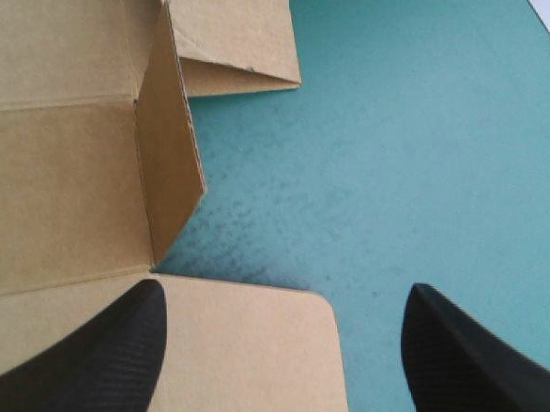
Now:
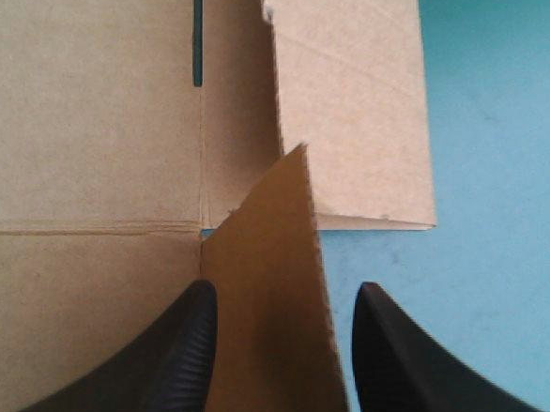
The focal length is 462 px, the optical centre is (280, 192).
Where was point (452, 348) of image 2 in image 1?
[324, 168]
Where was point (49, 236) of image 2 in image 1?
[28, 112]
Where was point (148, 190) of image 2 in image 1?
[92, 78]
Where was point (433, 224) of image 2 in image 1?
[297, 82]
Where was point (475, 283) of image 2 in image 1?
[338, 124]
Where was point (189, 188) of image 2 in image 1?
[121, 74]
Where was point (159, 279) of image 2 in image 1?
[109, 135]
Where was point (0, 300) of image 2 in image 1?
[2, 155]
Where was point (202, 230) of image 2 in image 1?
[135, 102]
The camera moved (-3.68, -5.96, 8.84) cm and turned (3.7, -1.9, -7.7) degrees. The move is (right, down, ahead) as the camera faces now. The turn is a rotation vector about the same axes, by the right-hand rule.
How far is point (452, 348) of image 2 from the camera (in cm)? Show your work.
Match in image 1: (324, 168)
Lens distortion: small
With the camera's turn undone = (324, 168) rotated by (-3.7, 1.9, 7.7) degrees = (340, 205)
Parallax in y = 205 − 348 = -143 px
Pixels from centre = 205 − 192 = 13 px
Depth = (focal length × move down − pixels from centre × move ahead) / parallax = (462 × (-5.96) − 13 × 8.84) / (-143) = (-2753.52 − 114.92) / (-143) = -2868.44 / (-143) = 20.1 cm
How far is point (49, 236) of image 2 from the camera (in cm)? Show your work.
Match in image 1: (28, 112)
Lens distortion: small
With the camera's turn undone = (28, 112) rotated by (-3.7, 1.9, 7.7) degrees = (61, 112)
Parallax in y = 112 − 236 = -124 px
Pixels from centre = 112 − 192 = -80 px
Depth = (focal length × move down − pixels from centre × move ahead) / parallax = (462 × (-5.96) − (-80) × 8.84) / (-124) = (-2753.52 − (-707.2)) / (-124) = -2046.32 / (-124) = 16.5 cm
